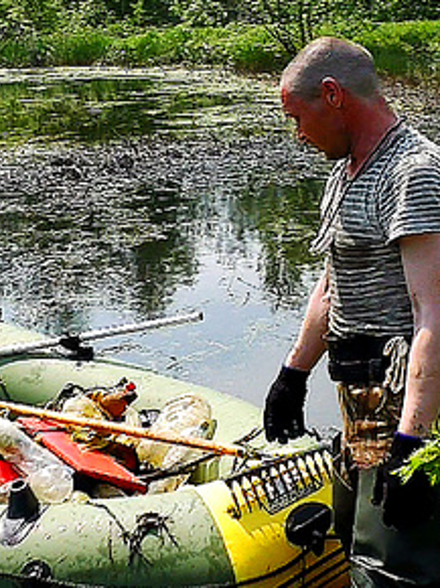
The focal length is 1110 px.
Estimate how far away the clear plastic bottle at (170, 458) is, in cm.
368.4
